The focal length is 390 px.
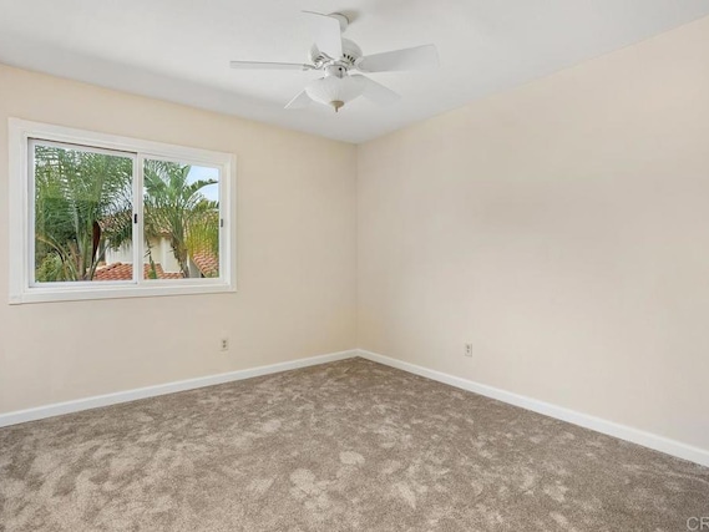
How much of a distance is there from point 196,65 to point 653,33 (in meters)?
2.91

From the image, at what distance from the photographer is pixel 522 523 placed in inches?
68.2

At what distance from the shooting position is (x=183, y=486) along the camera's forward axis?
2.01 metres

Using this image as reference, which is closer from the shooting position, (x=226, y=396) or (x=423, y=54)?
(x=423, y=54)

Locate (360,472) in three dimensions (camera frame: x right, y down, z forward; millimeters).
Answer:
(33, 1120, 2133)

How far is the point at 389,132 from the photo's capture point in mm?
4217

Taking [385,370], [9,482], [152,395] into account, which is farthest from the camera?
[385,370]

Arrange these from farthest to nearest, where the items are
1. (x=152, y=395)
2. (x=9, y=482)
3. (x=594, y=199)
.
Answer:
1. (x=152, y=395)
2. (x=594, y=199)
3. (x=9, y=482)

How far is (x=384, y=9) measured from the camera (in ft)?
6.99

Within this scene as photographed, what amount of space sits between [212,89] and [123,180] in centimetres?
105

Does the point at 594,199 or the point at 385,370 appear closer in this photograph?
the point at 594,199

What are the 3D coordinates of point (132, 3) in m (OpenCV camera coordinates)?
(-1.18, -1.39, 2.08)

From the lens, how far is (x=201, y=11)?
216 centimetres

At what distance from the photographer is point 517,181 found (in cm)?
312

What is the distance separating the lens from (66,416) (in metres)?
2.86

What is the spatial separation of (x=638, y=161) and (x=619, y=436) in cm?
175

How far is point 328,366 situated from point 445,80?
2.94 metres

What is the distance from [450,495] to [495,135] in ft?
8.74

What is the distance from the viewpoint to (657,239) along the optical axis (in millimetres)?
2394

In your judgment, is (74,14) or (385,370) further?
(385,370)

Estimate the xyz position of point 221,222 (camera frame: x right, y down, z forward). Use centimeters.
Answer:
(-127, -42, 376)

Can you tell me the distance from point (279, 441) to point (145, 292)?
1750 millimetres

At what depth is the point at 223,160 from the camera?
3.68 meters
